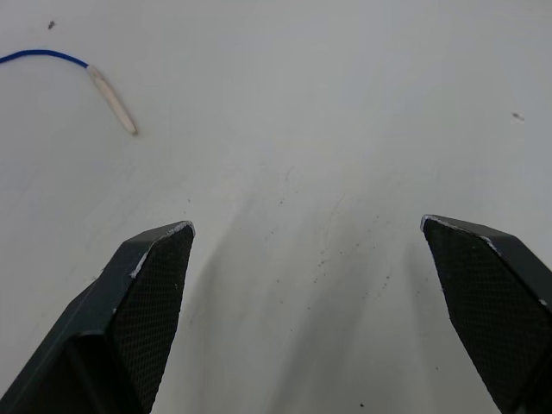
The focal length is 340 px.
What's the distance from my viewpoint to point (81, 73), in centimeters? 18.1 cm
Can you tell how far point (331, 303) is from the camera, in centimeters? 12.4 cm
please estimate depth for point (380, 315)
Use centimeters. 12.0 cm
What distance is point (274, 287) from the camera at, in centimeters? 12.8 cm
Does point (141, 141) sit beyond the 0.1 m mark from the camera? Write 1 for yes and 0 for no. 1
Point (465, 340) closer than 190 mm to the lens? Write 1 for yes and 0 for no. 1
